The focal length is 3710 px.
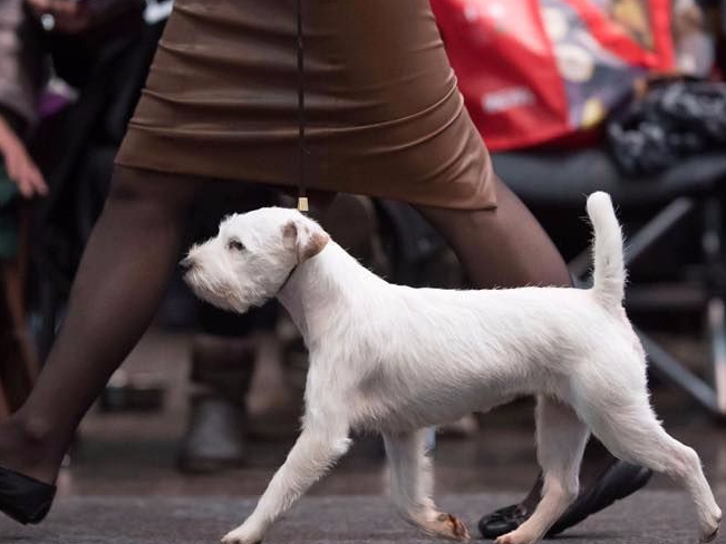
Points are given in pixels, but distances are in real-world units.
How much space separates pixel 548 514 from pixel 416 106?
0.73 metres

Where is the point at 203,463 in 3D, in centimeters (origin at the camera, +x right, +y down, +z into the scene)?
(-40, 48, 931)

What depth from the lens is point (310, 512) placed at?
7.51 m

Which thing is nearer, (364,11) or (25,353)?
(364,11)

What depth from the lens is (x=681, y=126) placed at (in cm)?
972

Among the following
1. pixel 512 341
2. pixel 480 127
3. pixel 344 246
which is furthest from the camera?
pixel 480 127

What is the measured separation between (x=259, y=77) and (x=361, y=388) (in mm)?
737

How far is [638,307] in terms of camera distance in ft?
40.7

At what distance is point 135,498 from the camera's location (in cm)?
812

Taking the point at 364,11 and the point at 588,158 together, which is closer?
the point at 364,11

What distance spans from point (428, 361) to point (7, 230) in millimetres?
4102

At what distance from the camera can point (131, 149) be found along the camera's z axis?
6.30 m

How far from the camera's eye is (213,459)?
9.32 meters

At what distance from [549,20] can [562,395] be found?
4156 mm

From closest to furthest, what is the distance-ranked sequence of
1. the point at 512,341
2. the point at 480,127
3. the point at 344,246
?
1. the point at 512,341
2. the point at 344,246
3. the point at 480,127

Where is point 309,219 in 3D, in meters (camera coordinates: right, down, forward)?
(-0.08, -0.08, 5.79)

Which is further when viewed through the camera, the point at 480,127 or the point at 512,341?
the point at 480,127

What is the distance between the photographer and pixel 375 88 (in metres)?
6.15

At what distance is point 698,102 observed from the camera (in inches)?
381

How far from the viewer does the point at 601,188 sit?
31.8 feet

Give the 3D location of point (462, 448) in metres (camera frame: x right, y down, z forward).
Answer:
(0.28, 0.50, 10.47)

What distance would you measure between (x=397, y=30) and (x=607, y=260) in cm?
65

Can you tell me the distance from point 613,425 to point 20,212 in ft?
13.7
